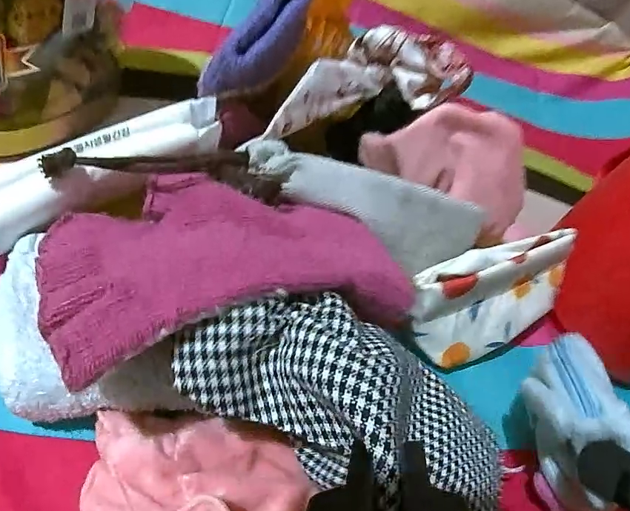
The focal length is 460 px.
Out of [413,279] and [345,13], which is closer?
[413,279]

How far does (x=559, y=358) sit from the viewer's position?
6.36 inches

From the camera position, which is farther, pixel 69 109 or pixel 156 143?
pixel 69 109

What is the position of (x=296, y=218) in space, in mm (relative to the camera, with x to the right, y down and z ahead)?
(-8, -16, 196)

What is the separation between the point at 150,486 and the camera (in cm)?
12.5

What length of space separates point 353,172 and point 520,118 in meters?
0.388

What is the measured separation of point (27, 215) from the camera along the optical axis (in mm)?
176

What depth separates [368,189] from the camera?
209 millimetres

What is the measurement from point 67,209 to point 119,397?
0.095 metres

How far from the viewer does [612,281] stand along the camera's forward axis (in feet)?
0.743

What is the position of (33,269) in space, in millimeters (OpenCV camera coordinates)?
(-116, 1, 163)

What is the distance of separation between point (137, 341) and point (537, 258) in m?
0.202

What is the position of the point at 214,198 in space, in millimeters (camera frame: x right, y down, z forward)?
(-42, -25, 188)

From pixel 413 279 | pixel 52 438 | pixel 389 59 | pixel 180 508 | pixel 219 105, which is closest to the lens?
pixel 180 508

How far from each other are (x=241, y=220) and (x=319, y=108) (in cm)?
9.1

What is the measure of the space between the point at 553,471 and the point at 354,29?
1.559ft

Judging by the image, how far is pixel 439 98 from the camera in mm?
259

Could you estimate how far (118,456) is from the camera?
0.129 meters

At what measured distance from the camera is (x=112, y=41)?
0.789ft

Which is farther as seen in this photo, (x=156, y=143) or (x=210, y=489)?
(x=156, y=143)

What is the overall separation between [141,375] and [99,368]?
3.5cm

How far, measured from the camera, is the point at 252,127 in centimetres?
24.3

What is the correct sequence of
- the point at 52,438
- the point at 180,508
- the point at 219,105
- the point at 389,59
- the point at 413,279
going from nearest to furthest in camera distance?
1. the point at 180,508
2. the point at 52,438
3. the point at 413,279
4. the point at 219,105
5. the point at 389,59
